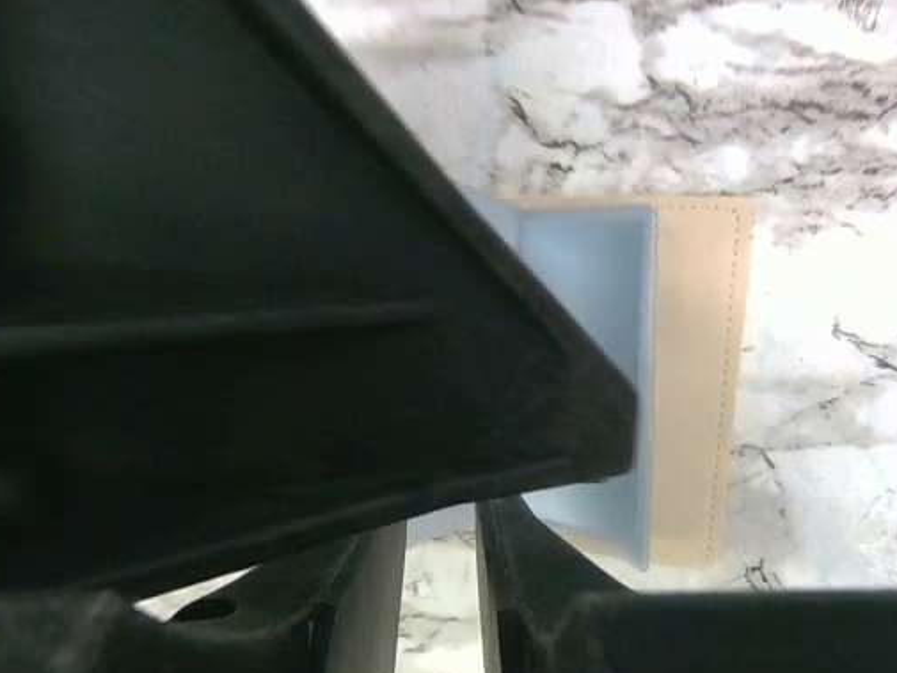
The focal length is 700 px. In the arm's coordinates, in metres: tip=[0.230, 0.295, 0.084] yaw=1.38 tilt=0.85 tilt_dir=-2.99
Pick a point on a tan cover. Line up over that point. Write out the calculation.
Tan cover: pixel (704, 231)
Spot straight below the gripper: (531, 432)
Error right in the image: about 0.051 m
Error up in the image: about 0.058 m
Image right, in the arm's axes = (cos(yaw), sin(yaw)) = (cos(1.38), sin(1.38)) = (0.190, 0.982)
Image up, in the arm's axes = (-sin(yaw), cos(yaw)) = (-0.982, 0.190)
Move = error right * image right + error up * image up = 0.051 * (0.190, 0.982) + 0.058 * (-0.982, 0.190) = (-0.047, 0.061) m
Goal = tip + move = (0.230, 0.295) + (-0.047, 0.061) = (0.183, 0.356) m
Distance to move = sqrt((-0.047)^2 + 0.061^2) = 0.077 m
Lined up already (within 0.02 m)? 0.077 >= 0.02, so no
